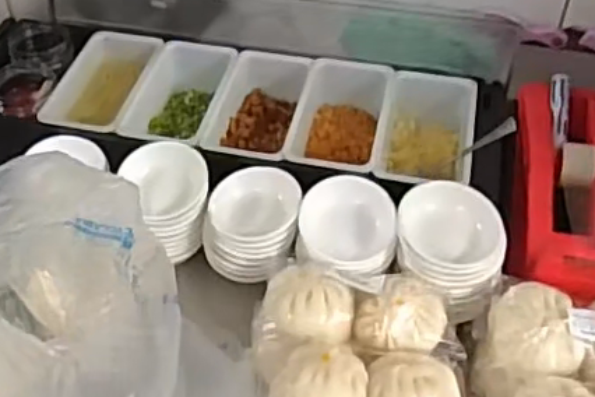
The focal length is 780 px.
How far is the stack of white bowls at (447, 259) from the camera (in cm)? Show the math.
Edges: (453, 181), (453, 322)
True size ≈ 10.3 cm
Size in the image = 322 − 181 = 141 px
Distance = focal length × true size / size in the image = 780 × 10.3 / 141 = 57.0 cm
